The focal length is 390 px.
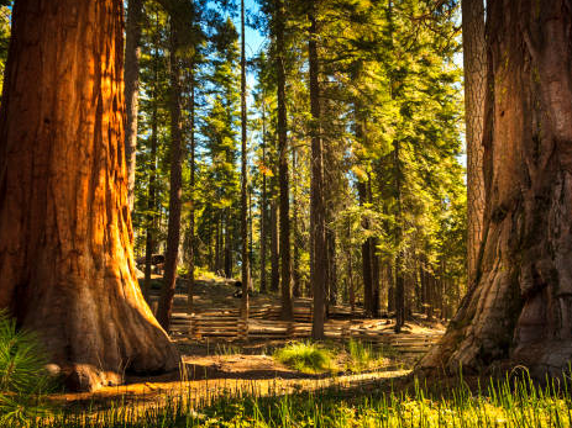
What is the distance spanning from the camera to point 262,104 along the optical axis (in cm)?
2652

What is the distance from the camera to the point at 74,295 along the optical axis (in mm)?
4979

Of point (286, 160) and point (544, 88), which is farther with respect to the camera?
point (286, 160)

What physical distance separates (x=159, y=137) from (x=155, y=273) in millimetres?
9033

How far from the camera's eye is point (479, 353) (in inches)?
143

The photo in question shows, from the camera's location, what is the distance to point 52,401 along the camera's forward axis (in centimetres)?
282

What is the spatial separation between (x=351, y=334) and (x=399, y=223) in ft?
15.8

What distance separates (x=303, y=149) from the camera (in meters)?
16.5

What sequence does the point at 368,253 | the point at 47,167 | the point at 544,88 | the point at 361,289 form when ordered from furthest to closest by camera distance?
1. the point at 361,289
2. the point at 368,253
3. the point at 47,167
4. the point at 544,88

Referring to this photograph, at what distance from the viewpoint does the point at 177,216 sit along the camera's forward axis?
37.1ft

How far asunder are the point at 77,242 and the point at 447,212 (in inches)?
686

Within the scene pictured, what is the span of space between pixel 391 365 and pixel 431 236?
14432 millimetres

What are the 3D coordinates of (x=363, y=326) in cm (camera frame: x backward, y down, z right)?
(-1714, 505, 352)

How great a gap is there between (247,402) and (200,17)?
9162mm

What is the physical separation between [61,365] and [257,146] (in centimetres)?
2165

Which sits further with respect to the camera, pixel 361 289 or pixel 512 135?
pixel 361 289

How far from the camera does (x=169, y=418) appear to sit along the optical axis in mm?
2930

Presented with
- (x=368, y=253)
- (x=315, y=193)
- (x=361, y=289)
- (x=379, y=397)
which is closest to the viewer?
(x=379, y=397)

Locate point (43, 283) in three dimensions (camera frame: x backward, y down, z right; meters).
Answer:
(-4.95, 0.86, -2.98)

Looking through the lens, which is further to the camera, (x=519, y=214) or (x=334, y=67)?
(x=334, y=67)

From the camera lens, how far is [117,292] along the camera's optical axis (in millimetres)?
5440

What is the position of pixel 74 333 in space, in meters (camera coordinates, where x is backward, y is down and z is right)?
(-4.75, 1.44, -2.51)

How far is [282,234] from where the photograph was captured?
18795 mm
